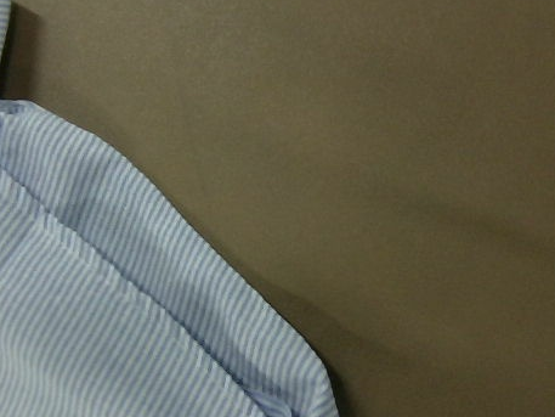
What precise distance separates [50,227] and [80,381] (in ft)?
0.162

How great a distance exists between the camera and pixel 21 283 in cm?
17.6

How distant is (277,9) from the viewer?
0.178 metres

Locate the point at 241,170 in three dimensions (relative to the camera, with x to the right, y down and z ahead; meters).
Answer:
(-0.012, -0.012, 0.177)

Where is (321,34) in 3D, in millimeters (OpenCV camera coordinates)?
(13, -54, 174)

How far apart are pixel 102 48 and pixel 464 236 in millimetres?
133

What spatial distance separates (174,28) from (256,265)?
8.4 cm

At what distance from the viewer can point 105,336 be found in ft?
0.561

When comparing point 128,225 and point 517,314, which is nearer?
point 517,314

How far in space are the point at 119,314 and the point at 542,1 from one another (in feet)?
0.503

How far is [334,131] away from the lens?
0.171 m

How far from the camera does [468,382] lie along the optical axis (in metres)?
0.158

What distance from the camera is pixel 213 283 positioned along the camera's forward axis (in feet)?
0.570

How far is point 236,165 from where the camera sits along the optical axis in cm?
17.7

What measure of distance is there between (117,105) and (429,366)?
12.8 cm

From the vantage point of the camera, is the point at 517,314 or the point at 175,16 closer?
the point at 517,314

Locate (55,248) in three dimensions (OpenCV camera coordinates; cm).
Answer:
(-7.2, 1.3, 17.8)

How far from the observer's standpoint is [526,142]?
0.159m

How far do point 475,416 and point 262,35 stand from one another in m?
0.128

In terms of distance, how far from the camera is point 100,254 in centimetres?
17.8

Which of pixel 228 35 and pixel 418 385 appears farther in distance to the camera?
pixel 228 35
